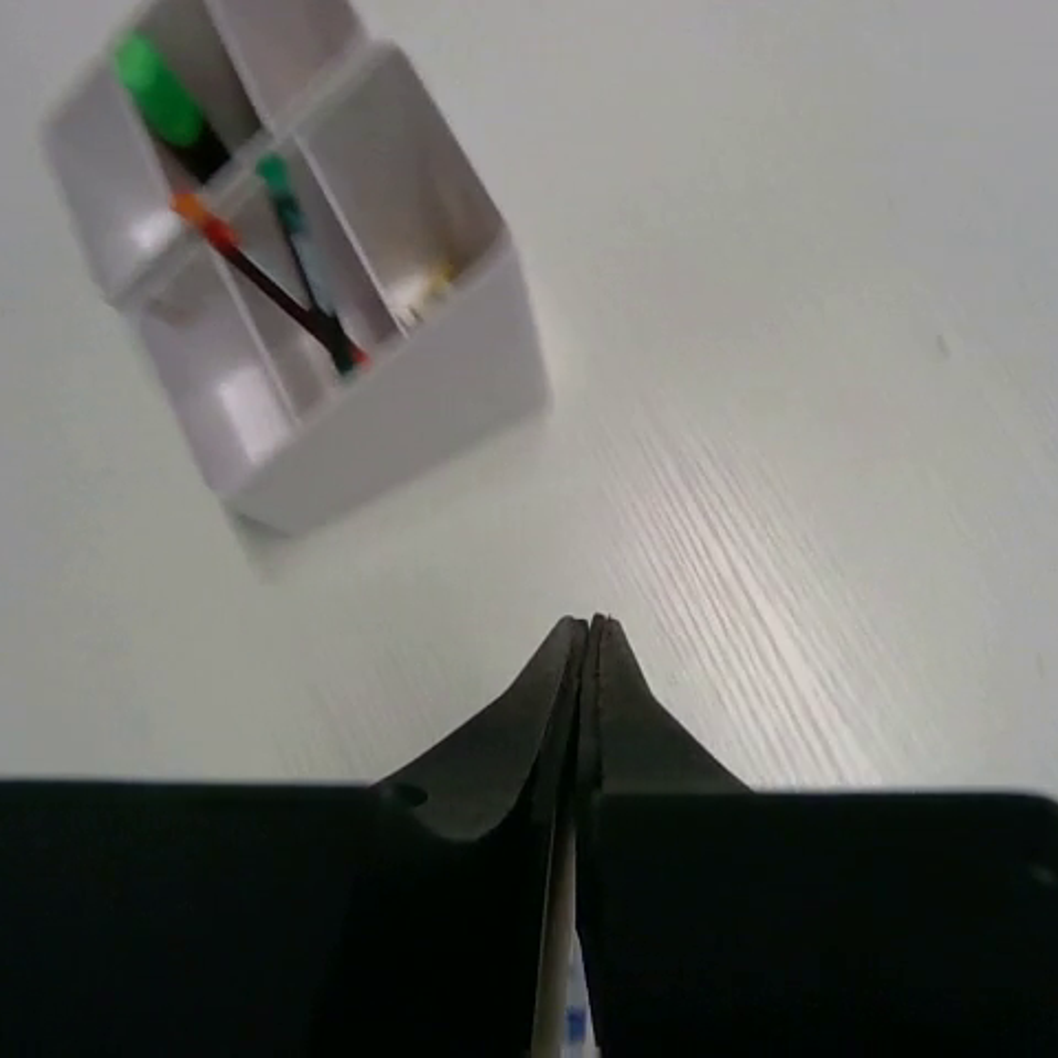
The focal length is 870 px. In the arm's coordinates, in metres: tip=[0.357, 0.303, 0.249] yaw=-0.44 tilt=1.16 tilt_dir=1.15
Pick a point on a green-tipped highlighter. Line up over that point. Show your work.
Green-tipped highlighter: pixel (177, 122)
Where the gripper would land: (627, 725)
Gap right in the image ≈ -0.183 m
Gap up in the image ≈ 0.232 m
Image right, in the arm's axes = (cos(yaw), sin(yaw)) = (cos(-0.44), sin(-0.44)) = (0.905, -0.426)
Image up, in the arm's axes = (-sin(yaw), cos(yaw)) = (0.426, 0.905)
Move = gap right × image right + gap up × image up = -0.183 × (0.905, -0.426) + 0.232 × (0.426, 0.905) = (-0.067, 0.288) m
Goal = tip + move = (0.357, 0.303) + (-0.067, 0.288) = (0.290, 0.591) m
Length of the move = √((-0.067)² + 0.288²) = 0.296 m
Lined up already (within 0.02 m)? 0.296 ≥ 0.02, so no
